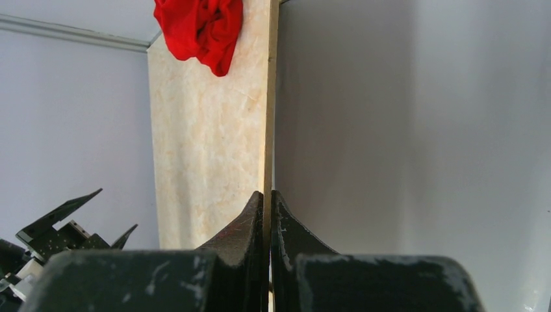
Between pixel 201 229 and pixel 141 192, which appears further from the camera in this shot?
pixel 141 192

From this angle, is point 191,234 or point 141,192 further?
point 141,192

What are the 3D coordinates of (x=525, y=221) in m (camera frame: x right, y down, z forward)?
(0.176, 0.045, 0.196)

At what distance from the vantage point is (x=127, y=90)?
2.893 feet

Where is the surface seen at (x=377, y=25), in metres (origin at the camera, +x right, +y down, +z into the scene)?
(0.100, -0.131, 0.274)

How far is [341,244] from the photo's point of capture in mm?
324

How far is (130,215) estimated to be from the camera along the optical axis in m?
0.89

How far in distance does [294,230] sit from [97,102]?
0.93 m

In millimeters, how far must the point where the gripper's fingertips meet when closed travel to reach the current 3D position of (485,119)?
181

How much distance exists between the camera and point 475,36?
0.21m

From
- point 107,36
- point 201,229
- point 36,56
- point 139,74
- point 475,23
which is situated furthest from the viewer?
point 139,74

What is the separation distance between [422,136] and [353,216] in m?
0.11

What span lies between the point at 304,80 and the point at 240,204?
0.25 meters

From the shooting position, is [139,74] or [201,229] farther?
[139,74]

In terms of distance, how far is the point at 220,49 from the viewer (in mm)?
465

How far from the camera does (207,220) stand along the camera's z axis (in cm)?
60.1

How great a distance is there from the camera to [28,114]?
732 millimetres

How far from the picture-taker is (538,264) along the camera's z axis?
19.2 cm

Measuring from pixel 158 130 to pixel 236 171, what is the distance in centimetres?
44.9

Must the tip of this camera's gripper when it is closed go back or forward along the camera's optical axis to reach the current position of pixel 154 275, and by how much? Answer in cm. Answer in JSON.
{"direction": "back", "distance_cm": 11.7}

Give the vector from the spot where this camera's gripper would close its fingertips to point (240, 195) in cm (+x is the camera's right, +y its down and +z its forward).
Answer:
(-5.8, 4.5, 34.3)

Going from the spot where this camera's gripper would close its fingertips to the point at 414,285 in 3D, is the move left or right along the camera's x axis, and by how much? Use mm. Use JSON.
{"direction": "right", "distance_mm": 20}

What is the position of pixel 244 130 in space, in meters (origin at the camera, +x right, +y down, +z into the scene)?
(-0.052, -0.046, 0.470)

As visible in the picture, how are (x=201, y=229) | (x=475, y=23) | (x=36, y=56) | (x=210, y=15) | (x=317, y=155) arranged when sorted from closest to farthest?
(x=475, y=23) < (x=317, y=155) < (x=210, y=15) < (x=201, y=229) < (x=36, y=56)

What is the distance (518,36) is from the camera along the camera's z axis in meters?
0.19

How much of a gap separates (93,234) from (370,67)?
55.5 centimetres

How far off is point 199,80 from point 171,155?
0.26 meters
